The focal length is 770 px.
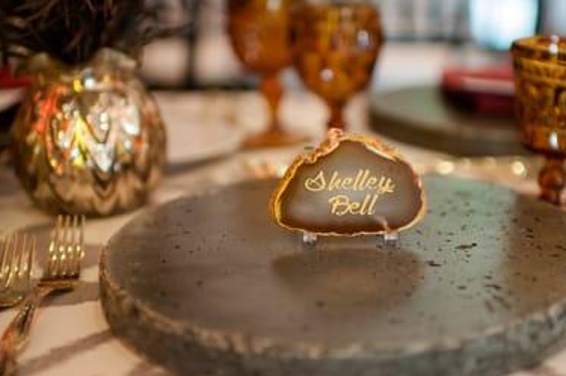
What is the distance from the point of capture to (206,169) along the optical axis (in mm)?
1070

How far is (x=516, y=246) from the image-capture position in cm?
66

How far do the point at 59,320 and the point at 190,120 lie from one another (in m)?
0.68

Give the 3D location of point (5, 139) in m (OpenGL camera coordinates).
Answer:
(-0.36, 0.06, -1.02)

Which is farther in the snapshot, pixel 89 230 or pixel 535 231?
pixel 89 230

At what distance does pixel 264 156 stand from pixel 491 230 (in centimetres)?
48

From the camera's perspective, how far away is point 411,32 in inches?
93.0

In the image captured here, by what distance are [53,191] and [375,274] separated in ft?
1.32

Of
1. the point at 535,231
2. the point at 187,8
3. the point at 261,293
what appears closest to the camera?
the point at 261,293

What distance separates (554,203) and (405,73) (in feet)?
4.10

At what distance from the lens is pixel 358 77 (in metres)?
1.04

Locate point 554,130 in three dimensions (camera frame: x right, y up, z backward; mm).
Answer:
(294, 62, -818)

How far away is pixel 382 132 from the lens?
1187 mm

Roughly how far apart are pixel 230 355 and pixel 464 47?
6.07 feet

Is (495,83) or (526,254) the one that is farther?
(495,83)

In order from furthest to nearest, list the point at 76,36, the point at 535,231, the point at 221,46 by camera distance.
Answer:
1. the point at 221,46
2. the point at 76,36
3. the point at 535,231

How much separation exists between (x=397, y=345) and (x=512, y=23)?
301 cm

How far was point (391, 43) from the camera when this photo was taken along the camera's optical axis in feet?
7.24

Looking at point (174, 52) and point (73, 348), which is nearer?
point (73, 348)

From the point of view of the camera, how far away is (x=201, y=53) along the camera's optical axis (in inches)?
94.7

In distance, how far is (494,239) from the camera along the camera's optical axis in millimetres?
673

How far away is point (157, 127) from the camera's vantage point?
89cm

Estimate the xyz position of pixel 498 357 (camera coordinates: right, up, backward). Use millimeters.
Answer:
(148, -116, -524)
